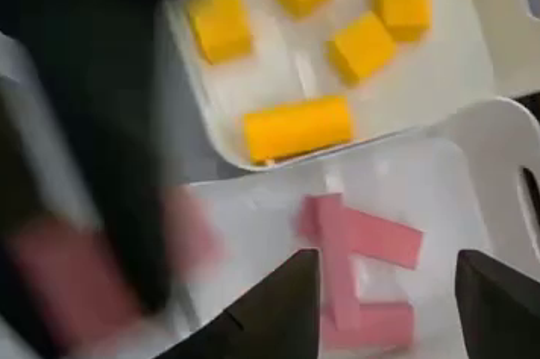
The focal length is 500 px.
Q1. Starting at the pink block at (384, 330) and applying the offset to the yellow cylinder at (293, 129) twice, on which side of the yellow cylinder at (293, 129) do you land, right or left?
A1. Left.

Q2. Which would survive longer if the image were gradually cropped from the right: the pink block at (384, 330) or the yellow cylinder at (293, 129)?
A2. The yellow cylinder.

